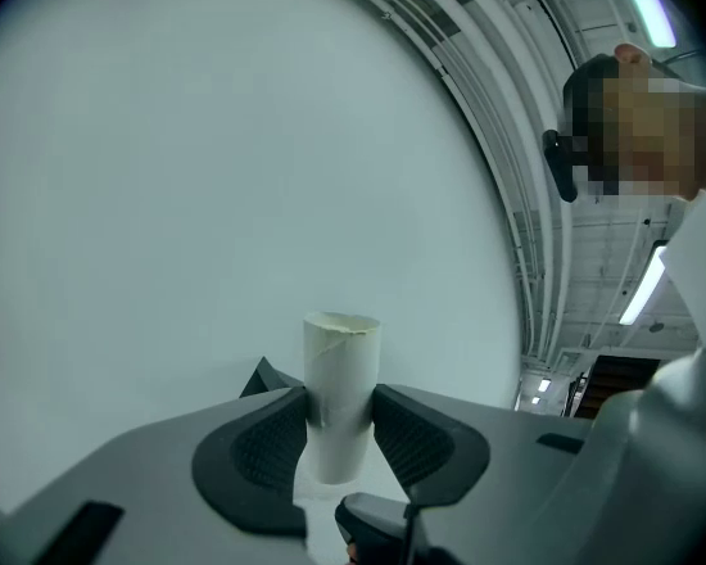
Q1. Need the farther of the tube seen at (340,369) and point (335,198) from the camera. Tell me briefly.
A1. I think point (335,198).

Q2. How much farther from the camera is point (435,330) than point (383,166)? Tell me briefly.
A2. Close to 115mm.

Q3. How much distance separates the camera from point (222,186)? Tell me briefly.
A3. Estimated at 205mm.

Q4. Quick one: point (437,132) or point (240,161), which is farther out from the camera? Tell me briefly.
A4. I'd go with point (437,132).

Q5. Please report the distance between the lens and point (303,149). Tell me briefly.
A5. Estimated at 278mm.

